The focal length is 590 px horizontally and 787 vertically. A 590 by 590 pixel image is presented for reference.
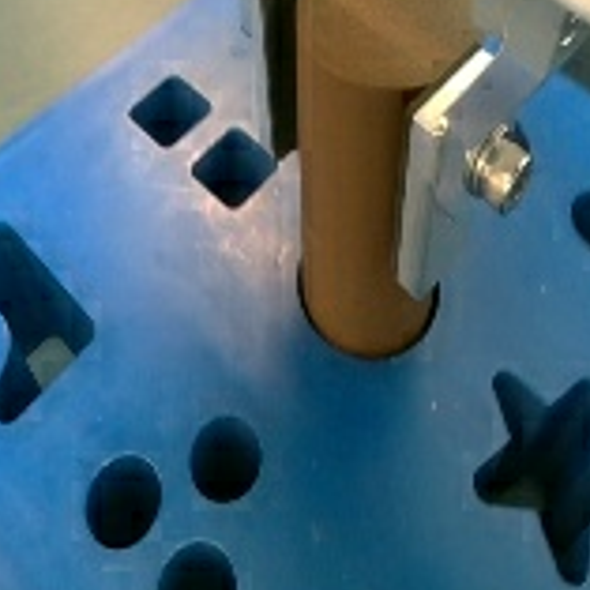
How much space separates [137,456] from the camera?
150 millimetres

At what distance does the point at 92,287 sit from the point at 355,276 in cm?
8.0

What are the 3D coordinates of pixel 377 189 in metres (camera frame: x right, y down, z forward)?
(0.018, -0.017, 0.128)

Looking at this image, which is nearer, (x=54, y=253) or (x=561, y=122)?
(x=54, y=253)

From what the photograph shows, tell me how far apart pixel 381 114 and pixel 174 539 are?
8.7 cm

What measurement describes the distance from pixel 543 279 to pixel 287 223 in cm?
7.9

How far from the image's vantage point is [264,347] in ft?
0.533

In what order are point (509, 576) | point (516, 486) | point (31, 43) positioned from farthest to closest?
point (31, 43)
point (516, 486)
point (509, 576)

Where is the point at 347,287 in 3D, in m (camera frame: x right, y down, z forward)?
(0.013, -0.001, 0.147)

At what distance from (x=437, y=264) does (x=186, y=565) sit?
80mm

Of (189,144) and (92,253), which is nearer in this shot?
(92,253)

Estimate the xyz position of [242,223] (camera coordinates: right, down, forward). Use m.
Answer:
(-0.016, -0.017, 0.183)

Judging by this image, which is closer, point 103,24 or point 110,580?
point 110,580

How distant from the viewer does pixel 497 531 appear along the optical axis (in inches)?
5.49

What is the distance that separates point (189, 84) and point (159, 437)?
10.8 centimetres

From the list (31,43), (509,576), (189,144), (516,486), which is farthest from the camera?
(31,43)

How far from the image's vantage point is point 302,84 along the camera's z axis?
127 mm

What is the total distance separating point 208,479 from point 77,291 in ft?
0.187

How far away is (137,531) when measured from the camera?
16.1 centimetres

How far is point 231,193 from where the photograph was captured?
213 mm

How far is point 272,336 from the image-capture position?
0.164 m

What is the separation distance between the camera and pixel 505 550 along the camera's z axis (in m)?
0.138

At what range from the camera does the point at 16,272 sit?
0.635 ft
